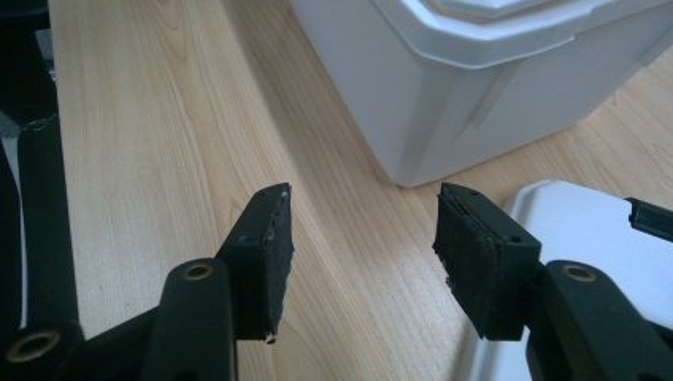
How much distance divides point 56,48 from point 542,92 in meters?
0.363

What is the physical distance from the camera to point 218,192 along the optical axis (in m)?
0.225

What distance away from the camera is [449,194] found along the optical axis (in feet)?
0.313

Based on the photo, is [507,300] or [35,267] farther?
[35,267]

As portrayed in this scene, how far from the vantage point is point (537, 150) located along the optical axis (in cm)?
23.8

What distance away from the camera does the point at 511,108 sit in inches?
6.76

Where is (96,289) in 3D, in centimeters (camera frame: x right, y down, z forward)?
(-13.9, 5.8, 19.9)

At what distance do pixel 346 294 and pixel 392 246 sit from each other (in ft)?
0.130

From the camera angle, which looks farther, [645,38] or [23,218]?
[23,218]

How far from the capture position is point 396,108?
16.7cm

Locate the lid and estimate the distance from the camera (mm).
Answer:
(589, 230), 182 mm

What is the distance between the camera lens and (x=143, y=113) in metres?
0.255

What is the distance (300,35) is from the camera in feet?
0.953

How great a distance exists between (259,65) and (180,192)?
120 millimetres

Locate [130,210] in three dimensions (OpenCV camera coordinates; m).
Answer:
(-0.132, 0.013, 0.221)

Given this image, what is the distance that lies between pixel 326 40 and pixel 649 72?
255 millimetres

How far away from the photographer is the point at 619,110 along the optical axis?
0.253 meters

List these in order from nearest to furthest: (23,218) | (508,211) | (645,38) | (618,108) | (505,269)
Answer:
(505,269)
(645,38)
(508,211)
(618,108)
(23,218)
